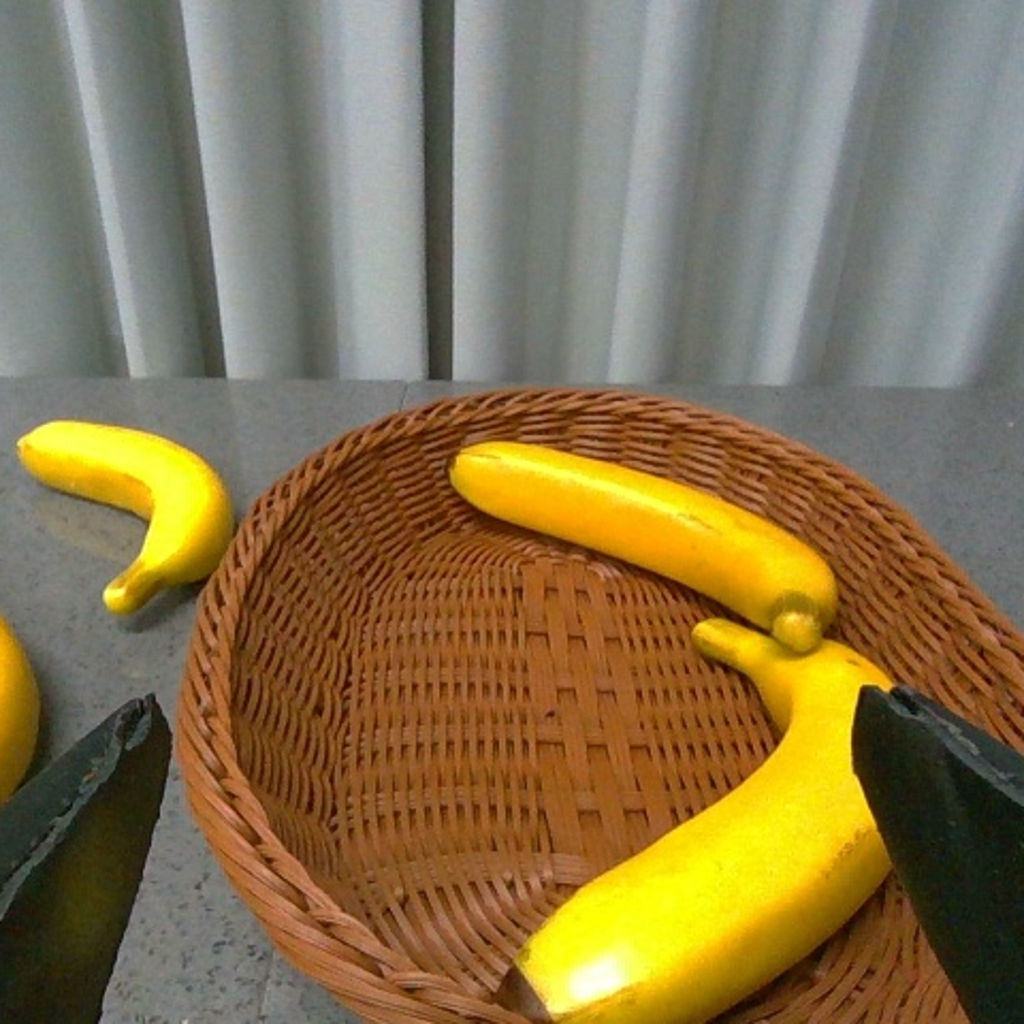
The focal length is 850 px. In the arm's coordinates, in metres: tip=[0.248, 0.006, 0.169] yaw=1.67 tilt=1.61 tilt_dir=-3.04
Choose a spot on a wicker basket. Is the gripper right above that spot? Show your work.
Wicker basket: pixel (446, 713)
Spot straight below the gripper: below the picture
Offset right in the picture ≈ -0.002 m
Offset up in the picture ≈ 0.164 m
Picture right, in the arm's axes = (cos(yaw), sin(yaw)) = (cos(1.67), sin(1.67)) = (-0.099, 0.995)
Picture up, in the arm's axes = (-sin(yaw), cos(yaw)) = (-0.995, -0.099)
Move = offset right · picture right + offset up · picture up = -0.002 · (-0.099, 0.995) + 0.164 · (-0.995, -0.099) = (-0.163, -0.018) m
Goal = tip + move = (0.248, 0.006) + (-0.163, -0.018) = (0.085, -0.012) m
Length of the move = √((-0.163)² + (-0.018)²) = 0.164 m
Lined up (within 0.02 m)? 0.164 ≥ 0.02, so no
